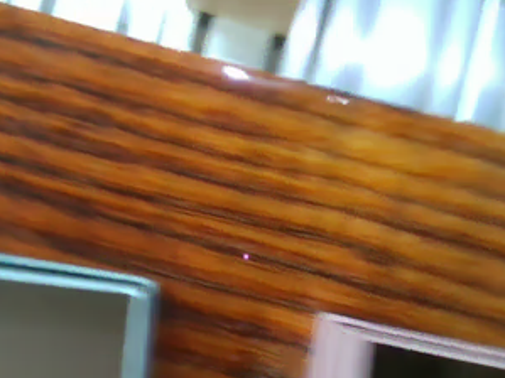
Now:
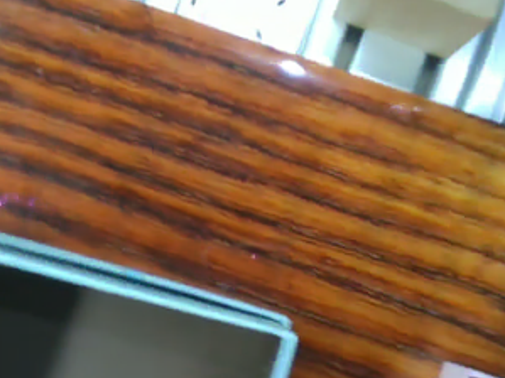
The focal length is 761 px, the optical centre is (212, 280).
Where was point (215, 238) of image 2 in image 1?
[100, 217]
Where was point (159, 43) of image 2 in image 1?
[28, 39]
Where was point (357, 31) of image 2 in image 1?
[208, 17]
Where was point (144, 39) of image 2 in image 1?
[14, 37]
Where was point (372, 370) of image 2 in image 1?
[257, 326]
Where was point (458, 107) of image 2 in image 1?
[306, 79]
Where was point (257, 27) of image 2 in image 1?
[118, 20]
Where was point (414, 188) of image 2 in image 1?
[275, 156]
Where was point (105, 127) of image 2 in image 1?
out of view
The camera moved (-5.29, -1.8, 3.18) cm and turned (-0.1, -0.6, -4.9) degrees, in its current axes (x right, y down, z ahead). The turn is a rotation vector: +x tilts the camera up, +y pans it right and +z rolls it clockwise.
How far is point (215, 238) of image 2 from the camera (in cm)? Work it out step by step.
Same point in image 1: (100, 217)
Lens distortion: small
With the camera's turn undone = (100, 217) rotated by (0.1, 0.6, 4.9) degrees = (114, 207)
Shift in x = 114 - 215 = -101 px
Pixels from centre = 114 - 212 = -98 px
Depth = (focal length * move right - pixels from centre * move ahead) / shift = (761 * (-5.29) - (-98) * 3.18) / (-101) = (-4025.69 - (-311.64)) / (-101) = -3714.05 / (-101) = 36.8 cm
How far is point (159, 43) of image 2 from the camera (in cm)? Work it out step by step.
Same point in image 1: (28, 39)
Lens distortion: small
With the camera's turn undone = (28, 39) rotated by (0.1, 0.6, 4.9) degrees = (58, 24)
Shift in x = 58 - 159 = -101 px
Pixels from centre = 58 - 212 = -154 px
Depth = (focal length * move right - pixels from centre * move ahead) / shift = (761 * (-5.29) - (-154) * 3.18) / (-101) = (-4025.69 - (-489.72)) / (-101) = -3535.97 / (-101) = 35.0 cm
